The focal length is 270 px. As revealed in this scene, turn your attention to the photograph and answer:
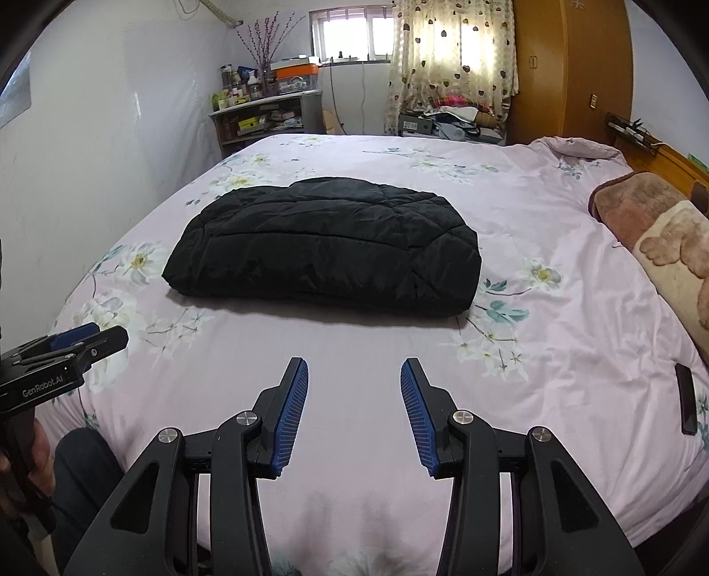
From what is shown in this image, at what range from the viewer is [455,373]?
0.284m

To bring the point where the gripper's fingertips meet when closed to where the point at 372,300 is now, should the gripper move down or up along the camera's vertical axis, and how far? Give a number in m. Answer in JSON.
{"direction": "up", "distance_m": 0.032}

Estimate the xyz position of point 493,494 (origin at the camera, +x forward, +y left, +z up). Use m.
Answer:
(0.046, -0.034, -0.047)

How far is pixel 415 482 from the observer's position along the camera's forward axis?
206 mm

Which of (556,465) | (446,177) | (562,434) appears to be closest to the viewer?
(556,465)

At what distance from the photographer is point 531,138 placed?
3.675ft

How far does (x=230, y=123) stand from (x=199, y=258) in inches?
66.08

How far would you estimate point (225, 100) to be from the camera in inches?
51.25

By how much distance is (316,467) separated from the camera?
22.2 cm

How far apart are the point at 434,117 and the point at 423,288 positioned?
1.558 metres

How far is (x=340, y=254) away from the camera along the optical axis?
32.8 cm

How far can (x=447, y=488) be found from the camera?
0.197 m

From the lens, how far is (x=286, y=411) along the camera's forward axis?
0.280 ft

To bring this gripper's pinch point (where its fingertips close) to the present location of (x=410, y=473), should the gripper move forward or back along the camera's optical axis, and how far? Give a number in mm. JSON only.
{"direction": "forward", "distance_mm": 84}

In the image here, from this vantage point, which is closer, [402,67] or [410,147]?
[410,147]

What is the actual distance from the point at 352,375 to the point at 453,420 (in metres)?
0.226

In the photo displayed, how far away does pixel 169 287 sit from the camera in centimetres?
37.7

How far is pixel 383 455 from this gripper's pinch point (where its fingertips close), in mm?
155

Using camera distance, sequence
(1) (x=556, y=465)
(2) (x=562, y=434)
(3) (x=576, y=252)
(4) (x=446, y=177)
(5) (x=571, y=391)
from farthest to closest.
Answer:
(4) (x=446, y=177)
(3) (x=576, y=252)
(5) (x=571, y=391)
(2) (x=562, y=434)
(1) (x=556, y=465)

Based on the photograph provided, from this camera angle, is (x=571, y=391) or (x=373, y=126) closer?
(x=571, y=391)

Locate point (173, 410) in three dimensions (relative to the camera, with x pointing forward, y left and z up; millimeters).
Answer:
(244, 205, -130)

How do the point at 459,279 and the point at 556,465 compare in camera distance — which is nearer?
the point at 556,465

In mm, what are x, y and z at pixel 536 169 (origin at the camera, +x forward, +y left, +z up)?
(749, -677, 472)

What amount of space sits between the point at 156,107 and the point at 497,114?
6.735 ft

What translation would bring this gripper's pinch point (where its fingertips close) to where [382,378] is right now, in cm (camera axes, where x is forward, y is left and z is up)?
(15.9, -3.2, -5.3)

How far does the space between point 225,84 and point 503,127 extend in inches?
76.19

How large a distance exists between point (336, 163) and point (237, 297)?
570mm
